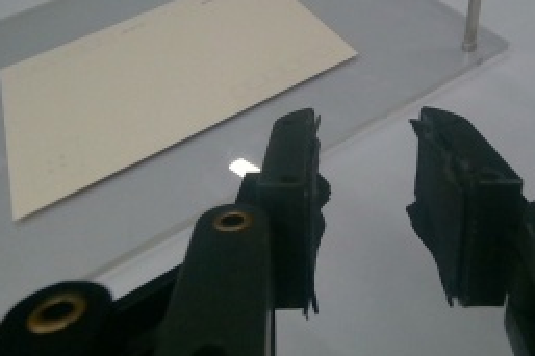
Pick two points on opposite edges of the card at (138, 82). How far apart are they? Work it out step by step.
Real span ~ 18.5 cm
Edge pixels: (8, 145), (300, 5)
Span in the image = sqrt((300 - 8)**2 + (145 - 5)**2) = 324 px
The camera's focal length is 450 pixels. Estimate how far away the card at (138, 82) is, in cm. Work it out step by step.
Depth = focal length * real span / span in the image = 450 * 18.5 / 324 = 25.7 cm
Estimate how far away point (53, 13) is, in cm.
32.7
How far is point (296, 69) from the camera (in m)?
0.253
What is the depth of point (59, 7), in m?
0.332
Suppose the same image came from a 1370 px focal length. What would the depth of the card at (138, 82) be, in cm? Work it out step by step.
Depth = focal length * real span / span in the image = 1370 * 18.5 / 324 = 78.2 cm
